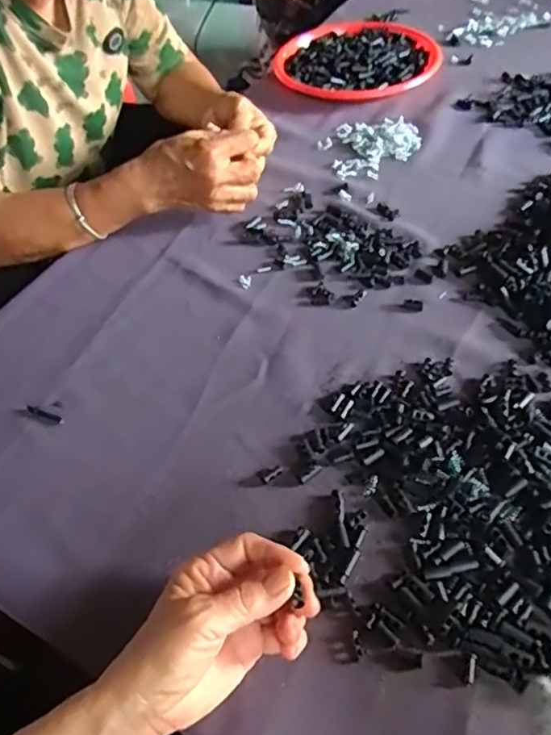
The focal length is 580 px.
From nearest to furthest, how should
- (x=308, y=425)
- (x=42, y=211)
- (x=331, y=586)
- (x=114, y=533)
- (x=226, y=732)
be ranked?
(x=226, y=732)
(x=331, y=586)
(x=114, y=533)
(x=308, y=425)
(x=42, y=211)

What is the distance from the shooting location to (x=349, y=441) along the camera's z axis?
438 mm

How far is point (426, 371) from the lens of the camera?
1.568 feet

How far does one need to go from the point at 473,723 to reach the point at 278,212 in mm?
492

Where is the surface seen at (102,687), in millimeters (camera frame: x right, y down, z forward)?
(-90, 167, 303)

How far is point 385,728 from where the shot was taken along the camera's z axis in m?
0.323

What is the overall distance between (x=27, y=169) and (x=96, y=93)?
0.135 m

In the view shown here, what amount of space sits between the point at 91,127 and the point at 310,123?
289 millimetres

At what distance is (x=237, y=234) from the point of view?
62.3cm

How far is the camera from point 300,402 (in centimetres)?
46.9

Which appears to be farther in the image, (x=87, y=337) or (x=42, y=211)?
(x=42, y=211)

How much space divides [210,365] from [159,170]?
21.7 centimetres

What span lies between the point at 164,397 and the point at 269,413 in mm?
90

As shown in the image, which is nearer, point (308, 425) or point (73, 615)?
point (73, 615)

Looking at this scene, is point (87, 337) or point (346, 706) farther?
point (87, 337)

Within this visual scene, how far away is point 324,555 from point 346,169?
46.9 centimetres

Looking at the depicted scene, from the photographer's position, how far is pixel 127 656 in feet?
1.023

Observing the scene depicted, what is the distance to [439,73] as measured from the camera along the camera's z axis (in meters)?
0.796

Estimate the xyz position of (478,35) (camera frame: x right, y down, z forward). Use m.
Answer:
(0.313, -0.513, 0.889)

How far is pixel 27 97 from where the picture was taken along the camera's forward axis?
66.2cm

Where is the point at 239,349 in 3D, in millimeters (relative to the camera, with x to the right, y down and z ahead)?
(-32, -16, 515)

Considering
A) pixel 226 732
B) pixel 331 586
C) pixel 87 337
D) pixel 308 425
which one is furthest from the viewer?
pixel 87 337

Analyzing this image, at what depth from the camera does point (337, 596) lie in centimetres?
36.7
